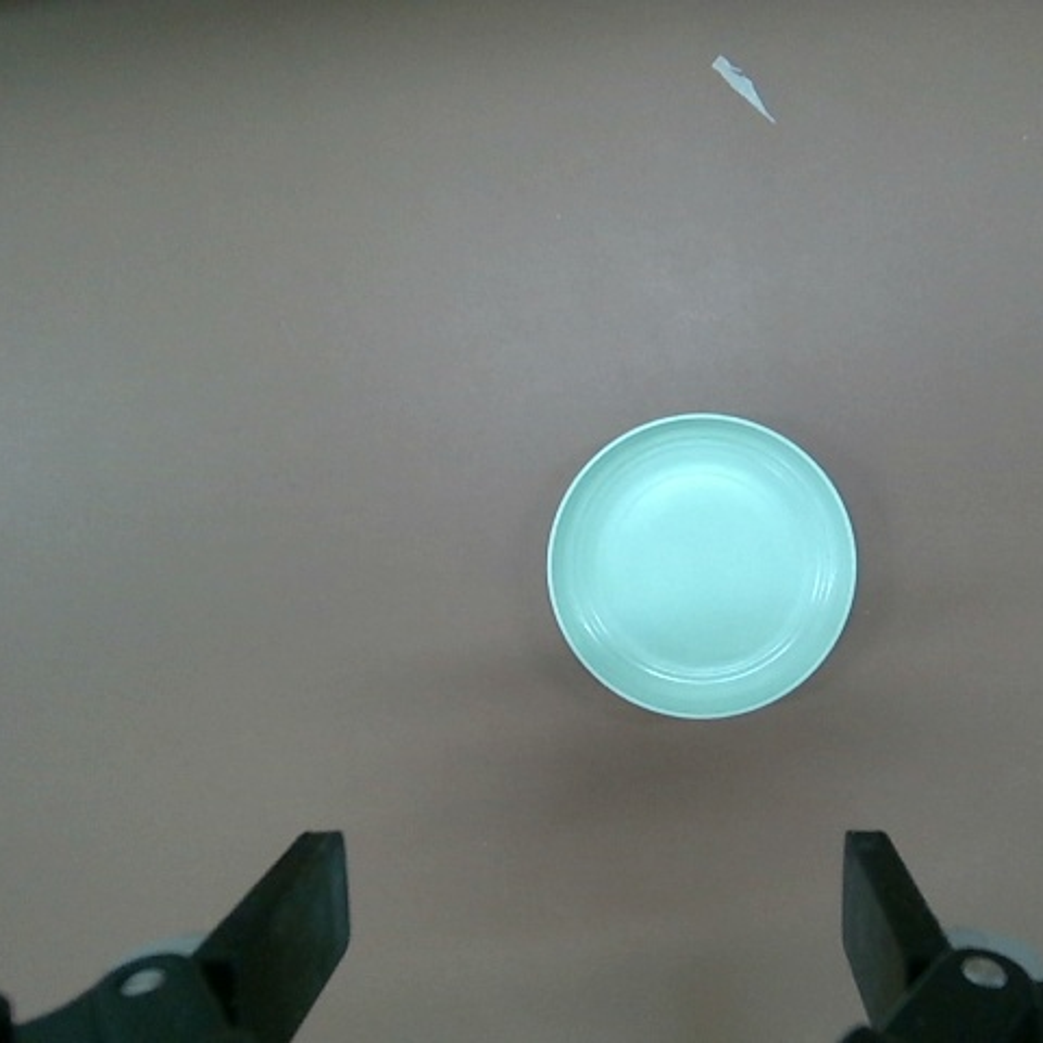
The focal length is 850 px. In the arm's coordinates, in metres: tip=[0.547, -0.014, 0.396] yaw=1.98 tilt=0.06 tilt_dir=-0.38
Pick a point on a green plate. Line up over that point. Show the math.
Green plate: pixel (702, 544)
Going straight down, the gripper lands at: (659, 547)
Gap right in the picture ≈ 0.029 m
Gap up in the picture ≈ 0.002 m
Picture right, in the arm's axes = (cos(yaw), sin(yaw)) = (cos(1.98), sin(1.98)) = (-0.398, 0.917)
Picture up, in the arm's axes = (-sin(yaw), cos(yaw)) = (-0.917, -0.398)
Move = gap right * picture right + gap up * picture up = 0.029 * (-0.398, 0.917) + 0.002 * (-0.917, -0.398) = (-0.013, 0.026) m
New position = tip + move = (0.547, -0.014) + (-0.013, 0.026) = (0.534, 0.012) m
Length of the move = sqrt((-0.013)^2 + 0.026^2) = 0.029 m
Already lined up (within 0.02 m)? 0.029 >= 0.02, so no
